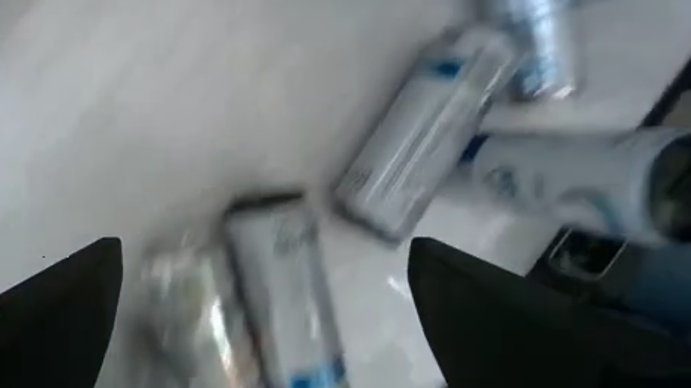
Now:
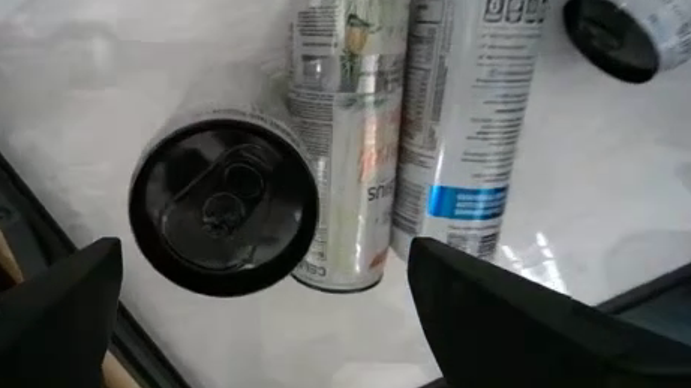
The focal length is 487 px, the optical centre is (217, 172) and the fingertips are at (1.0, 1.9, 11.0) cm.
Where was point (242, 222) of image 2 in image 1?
out of view
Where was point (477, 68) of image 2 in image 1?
[287, 288]
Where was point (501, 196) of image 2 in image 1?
[339, 363]
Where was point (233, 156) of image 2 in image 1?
out of view
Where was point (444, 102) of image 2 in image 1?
[273, 318]
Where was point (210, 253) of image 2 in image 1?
out of view
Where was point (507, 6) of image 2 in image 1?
[289, 244]
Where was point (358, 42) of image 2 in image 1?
[196, 304]
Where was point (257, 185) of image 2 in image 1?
out of view
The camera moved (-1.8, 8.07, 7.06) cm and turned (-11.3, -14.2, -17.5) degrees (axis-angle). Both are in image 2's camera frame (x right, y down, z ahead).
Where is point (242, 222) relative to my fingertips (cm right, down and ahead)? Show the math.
In image 1: out of view, so can't triangulate
Estimated depth ≈ 13.7 cm
Right of the camera = (x − centre x) × depth / focal length = (242 − 217) × 13.7 / 487 = 0.7 cm
Down from the camera = (y − centre y) × depth / focal length = (222 − 172) × 13.7 / 487 = 1.4 cm
From the fingertips = (right, down, depth) − fingertips = (0.7, 1.4, 13.7) − (1.0, 1.9, 11.0) = (-0.3, -0.5, 2.7) cm
Between the fingers? no
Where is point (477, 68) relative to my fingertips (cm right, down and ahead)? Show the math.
In image 1: (287, 288)
Lens distortion: small
With the camera's turn undone = (287, 288) rotated by (11.3, 14.2, 17.5) degrees = (386, 229)
Disparity in y = 229 − 68 = 161 px
Pixels from centre = 229 − 172 = 57 px
Depth = (focal length × move down − pixels from centre × move ahead) / disparity = (487 × 8.07 − 57 × 7.06) / 161 = (3930.09 − 402.42) / 161 = 3527.67 / 161 = 21.9 cm
Right of the camera = (x − centre x) × depth / focal length = (477 − 217) × 21.9 / 487 = 11.7 cm
Down from the camera = (y − centre y) × depth / focal length = (68 − 172) × 21.9 / 487 = -4.7 cm
From the fingertips = (right, down, depth) − fingertips = (11.7, -4.7, 21.9) − (1.0, 1.9, 11.0) = (10.7, -6.6, 10.9) cm
Between the fingers? no
